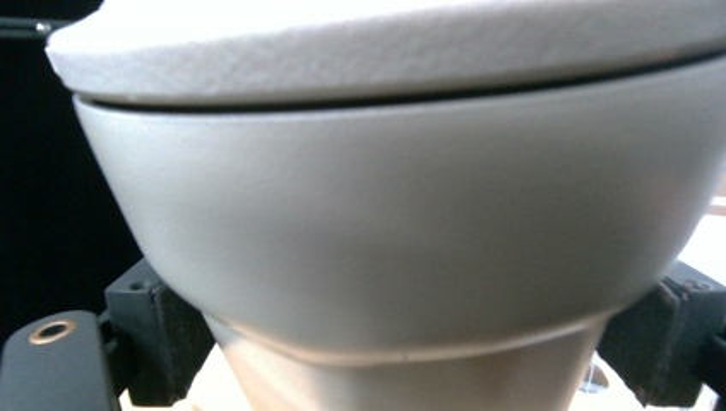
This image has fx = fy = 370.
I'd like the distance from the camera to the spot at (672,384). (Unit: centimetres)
7 cm
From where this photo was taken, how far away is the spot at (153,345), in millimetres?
73 mm
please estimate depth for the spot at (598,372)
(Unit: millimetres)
370 mm
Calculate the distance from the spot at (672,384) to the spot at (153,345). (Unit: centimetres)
10 cm
